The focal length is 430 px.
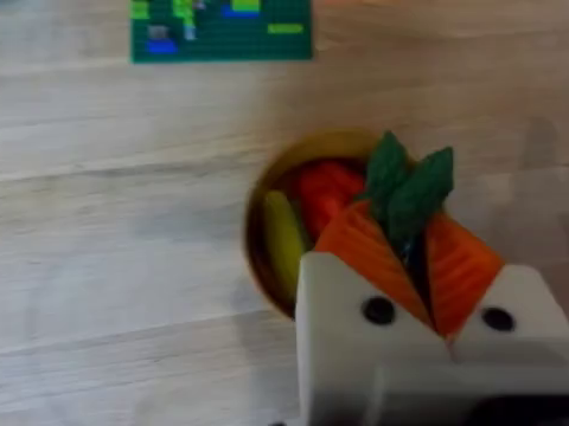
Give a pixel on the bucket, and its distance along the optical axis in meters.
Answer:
[260, 225], 0.328 meters

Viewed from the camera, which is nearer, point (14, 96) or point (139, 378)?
point (139, 378)

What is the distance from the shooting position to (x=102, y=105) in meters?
0.39

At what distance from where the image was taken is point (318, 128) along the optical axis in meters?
0.41

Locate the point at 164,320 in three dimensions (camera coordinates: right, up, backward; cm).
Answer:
(-10.0, -8.9, -35.8)

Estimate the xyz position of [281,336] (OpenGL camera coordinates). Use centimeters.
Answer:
(-0.2, -10.5, -36.5)

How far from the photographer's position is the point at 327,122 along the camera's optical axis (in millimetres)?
413

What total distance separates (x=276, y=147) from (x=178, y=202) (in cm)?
10.3

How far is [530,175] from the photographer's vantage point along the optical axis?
0.43m

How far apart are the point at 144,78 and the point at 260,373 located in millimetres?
286

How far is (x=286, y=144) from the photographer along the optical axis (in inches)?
15.91

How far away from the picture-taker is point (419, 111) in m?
0.43

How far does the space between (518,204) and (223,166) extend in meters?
0.28

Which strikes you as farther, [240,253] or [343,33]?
[343,33]

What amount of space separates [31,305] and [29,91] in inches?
7.55

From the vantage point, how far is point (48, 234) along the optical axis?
36.3 cm

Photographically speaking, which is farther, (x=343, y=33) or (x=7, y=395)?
(x=343, y=33)

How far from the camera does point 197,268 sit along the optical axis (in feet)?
1.21
